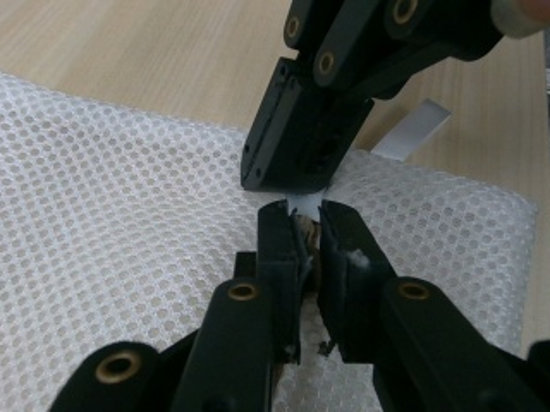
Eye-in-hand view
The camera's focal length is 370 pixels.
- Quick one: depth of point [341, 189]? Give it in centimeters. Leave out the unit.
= 11.6
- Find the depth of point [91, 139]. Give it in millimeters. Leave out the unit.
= 133
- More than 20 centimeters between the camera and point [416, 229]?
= no
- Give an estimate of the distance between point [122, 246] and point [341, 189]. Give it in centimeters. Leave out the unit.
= 7.0
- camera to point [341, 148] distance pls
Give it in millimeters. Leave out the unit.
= 108
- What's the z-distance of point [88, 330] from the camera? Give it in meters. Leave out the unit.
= 0.105
